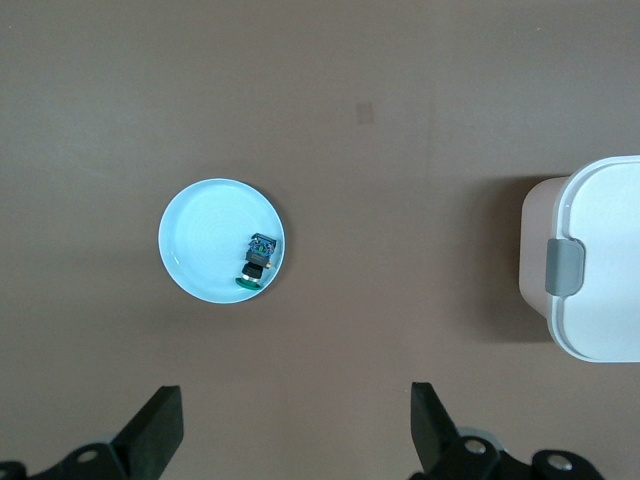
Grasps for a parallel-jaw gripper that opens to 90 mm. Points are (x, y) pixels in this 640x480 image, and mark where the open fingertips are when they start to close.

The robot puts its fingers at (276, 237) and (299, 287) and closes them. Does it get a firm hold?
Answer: No

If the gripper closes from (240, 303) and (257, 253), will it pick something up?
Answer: No

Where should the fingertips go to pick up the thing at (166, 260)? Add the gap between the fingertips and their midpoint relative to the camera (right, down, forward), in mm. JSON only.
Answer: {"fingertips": [[237, 262], [260, 298]], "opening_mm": 65, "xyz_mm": [-112, 54, 584]}

